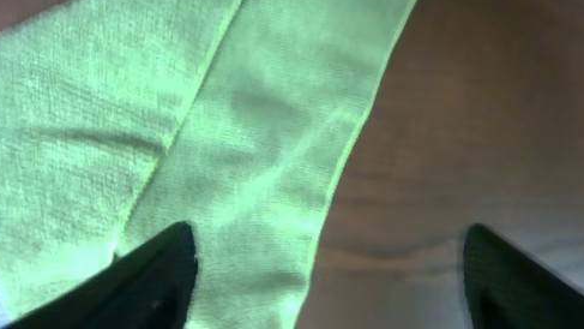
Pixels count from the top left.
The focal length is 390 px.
Work out how far left or right the cloth at [173, 99] is from the claw.
=> Best guess: 0.079 m to the left.
Robot, how far forward along the tool axis is the cloth at [173, 99] from your fingertips?
=> Approximately 0.114 m.
